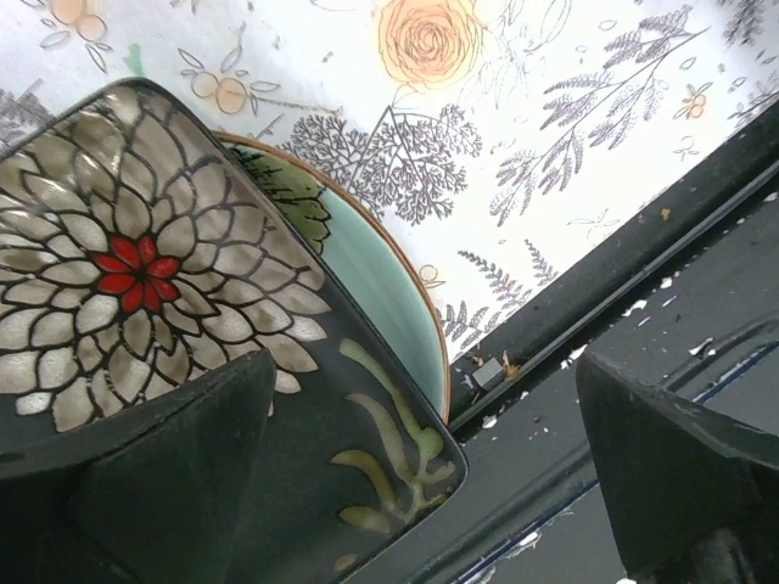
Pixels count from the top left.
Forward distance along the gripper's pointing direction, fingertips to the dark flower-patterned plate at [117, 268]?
0.05m.

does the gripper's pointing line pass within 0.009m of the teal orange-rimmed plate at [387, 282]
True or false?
False.

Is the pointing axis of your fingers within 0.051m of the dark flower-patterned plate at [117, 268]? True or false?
False.

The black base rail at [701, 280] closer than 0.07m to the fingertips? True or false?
False.

